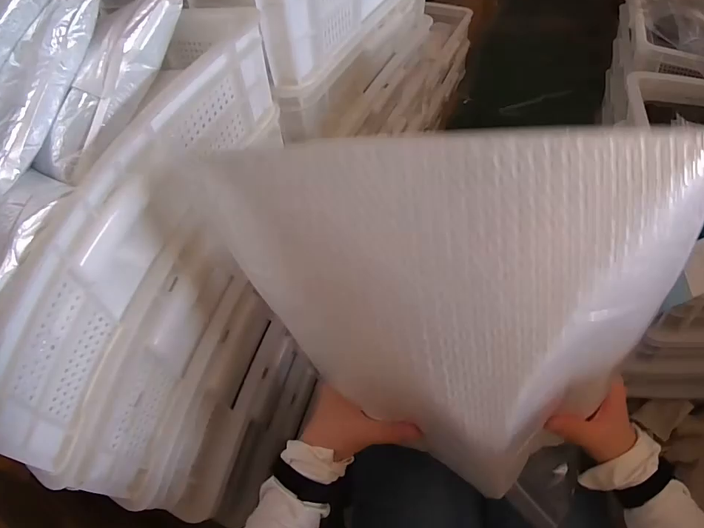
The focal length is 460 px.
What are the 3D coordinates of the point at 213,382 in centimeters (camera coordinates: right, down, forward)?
(-14.6, 11.8, 43.7)

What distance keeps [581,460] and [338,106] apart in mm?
474

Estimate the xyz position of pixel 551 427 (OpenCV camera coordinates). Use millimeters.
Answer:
(146, 133, 317)

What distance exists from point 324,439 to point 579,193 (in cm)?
29.4

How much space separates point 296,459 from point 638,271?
0.324m

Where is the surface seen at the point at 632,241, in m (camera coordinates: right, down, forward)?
(0.131, -0.009, 0.186)

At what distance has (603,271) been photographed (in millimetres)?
194

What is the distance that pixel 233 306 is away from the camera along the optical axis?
0.433 metres

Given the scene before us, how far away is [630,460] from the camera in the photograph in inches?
12.68

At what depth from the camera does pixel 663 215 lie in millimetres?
178

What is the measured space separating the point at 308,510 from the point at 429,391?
0.207 meters

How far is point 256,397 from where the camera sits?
0.504 metres

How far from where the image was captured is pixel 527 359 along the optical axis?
0.221m

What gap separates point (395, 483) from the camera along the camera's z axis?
428mm

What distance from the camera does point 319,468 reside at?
1.234ft

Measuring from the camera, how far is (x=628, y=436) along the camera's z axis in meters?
0.336
